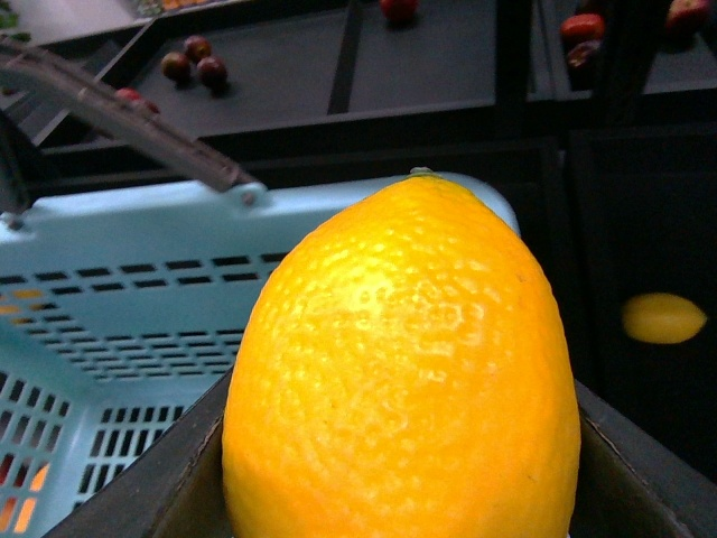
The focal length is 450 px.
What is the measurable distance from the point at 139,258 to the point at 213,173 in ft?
0.270

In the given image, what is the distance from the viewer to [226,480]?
0.071 m

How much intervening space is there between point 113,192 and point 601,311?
1.554 ft

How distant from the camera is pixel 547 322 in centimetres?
7.0

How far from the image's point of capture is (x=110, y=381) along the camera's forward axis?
0.386 meters

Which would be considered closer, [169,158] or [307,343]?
[307,343]

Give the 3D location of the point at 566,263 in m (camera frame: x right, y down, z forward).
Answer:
(0.252, -0.013, 0.541)

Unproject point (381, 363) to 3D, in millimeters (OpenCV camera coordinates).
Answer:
(3, 12, 61)

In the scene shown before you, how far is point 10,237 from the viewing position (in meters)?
0.244

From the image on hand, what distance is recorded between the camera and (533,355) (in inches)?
2.57

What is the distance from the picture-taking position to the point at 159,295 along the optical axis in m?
0.283

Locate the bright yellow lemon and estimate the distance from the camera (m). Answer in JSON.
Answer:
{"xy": [403, 370], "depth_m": 0.061}

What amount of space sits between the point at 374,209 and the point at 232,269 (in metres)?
0.200

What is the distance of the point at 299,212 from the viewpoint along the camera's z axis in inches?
8.97

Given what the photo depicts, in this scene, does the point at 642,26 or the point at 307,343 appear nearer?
the point at 307,343

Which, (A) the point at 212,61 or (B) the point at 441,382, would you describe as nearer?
(B) the point at 441,382

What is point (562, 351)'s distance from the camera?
0.071 meters

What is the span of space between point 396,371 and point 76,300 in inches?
11.64
